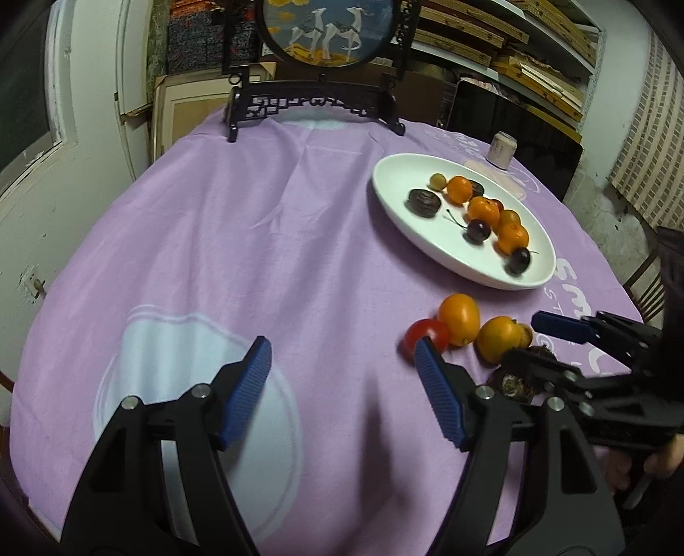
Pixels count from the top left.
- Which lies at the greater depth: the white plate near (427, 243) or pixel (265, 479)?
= white plate near (427, 243)
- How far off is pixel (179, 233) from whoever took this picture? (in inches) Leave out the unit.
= 8.5
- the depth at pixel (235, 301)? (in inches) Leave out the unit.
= 7.1
